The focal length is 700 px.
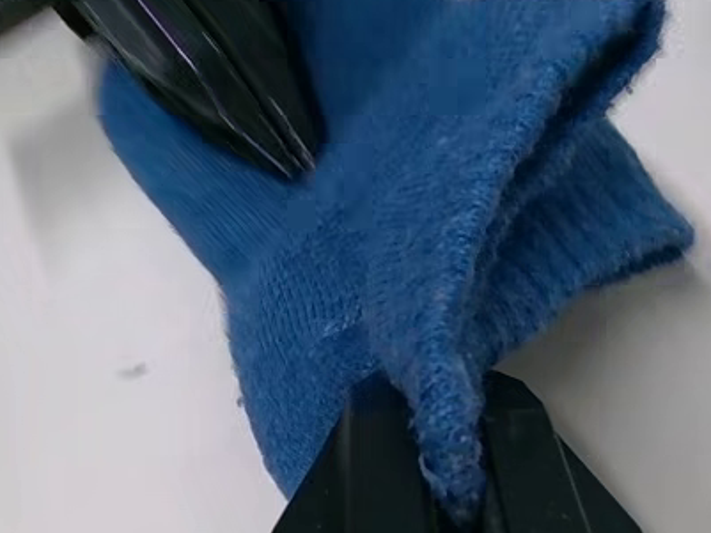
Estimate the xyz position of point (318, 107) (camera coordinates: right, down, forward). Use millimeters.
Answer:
(-8, -33, 148)

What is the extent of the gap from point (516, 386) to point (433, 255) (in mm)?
18

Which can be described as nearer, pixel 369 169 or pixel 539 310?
pixel 539 310

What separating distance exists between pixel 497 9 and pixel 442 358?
55mm

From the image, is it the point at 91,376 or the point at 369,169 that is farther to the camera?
the point at 91,376

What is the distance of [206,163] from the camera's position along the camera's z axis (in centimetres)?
15.0

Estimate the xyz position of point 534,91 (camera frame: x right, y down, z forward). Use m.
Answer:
(0.020, -0.020, 0.080)

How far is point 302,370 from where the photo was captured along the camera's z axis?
10.9 cm

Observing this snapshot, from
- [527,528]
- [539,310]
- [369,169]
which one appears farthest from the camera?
[369,169]

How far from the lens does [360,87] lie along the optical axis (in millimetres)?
142

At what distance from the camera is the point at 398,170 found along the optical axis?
0.111 m

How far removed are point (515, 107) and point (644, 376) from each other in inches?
2.36

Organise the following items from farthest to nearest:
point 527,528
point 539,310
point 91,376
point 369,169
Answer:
1. point 91,376
2. point 369,169
3. point 539,310
4. point 527,528

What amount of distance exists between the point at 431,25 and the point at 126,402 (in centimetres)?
9.6

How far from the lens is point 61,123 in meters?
0.189

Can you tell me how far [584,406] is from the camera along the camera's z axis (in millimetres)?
116

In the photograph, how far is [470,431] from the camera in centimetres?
6.7

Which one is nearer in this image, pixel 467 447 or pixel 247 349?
pixel 467 447

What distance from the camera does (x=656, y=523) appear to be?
107 mm

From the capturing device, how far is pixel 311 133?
142mm

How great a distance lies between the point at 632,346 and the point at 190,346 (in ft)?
0.287

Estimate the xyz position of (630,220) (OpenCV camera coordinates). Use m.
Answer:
(0.043, -0.007, 0.109)

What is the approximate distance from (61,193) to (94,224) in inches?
0.63
